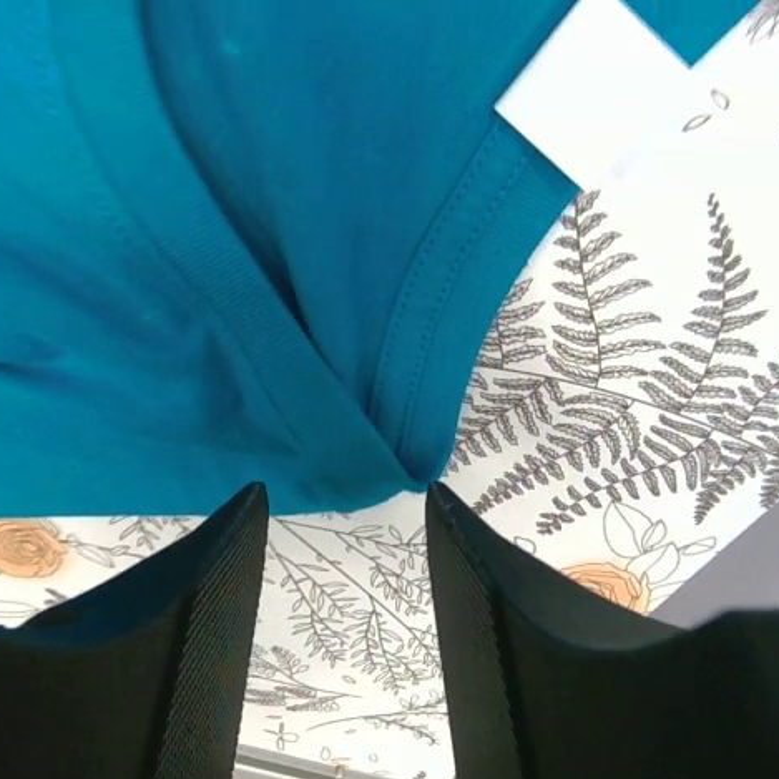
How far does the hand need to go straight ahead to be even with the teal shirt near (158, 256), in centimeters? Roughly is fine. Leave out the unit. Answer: 3
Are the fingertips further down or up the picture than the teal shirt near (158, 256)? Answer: Down
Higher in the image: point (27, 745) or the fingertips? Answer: The fingertips
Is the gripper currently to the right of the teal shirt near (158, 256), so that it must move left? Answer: Yes
